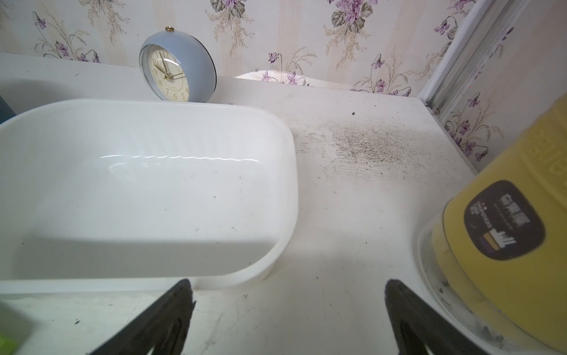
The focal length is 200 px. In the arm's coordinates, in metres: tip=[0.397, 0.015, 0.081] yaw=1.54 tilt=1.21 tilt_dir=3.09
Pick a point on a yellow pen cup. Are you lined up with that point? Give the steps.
Yellow pen cup: pixel (506, 230)
Spot straight below the gripper: (278, 319)
Gap right in the picture ≈ 0.124 m
Gap up in the picture ≈ 0.027 m
Picture right, in the arm's axes = (cos(yaw), sin(yaw)) = (cos(1.54), sin(1.54)) = (0.031, 1.000)
Picture up, in the arm's axes = (-sin(yaw), cos(yaw)) = (-1.000, 0.031)
Move = gap right × picture right + gap up × picture up = 0.124 × (0.031, 1.000) + 0.027 × (-1.000, 0.031) = (-0.023, 0.125) m
Target = tip + move = (0.397, 0.015) + (-0.023, 0.125) = (0.374, 0.140) m
Length of the move = √((-0.023)² + 0.125²) = 0.127 m
Lined up (within 0.02 m)? 0.127 ≥ 0.02, so no
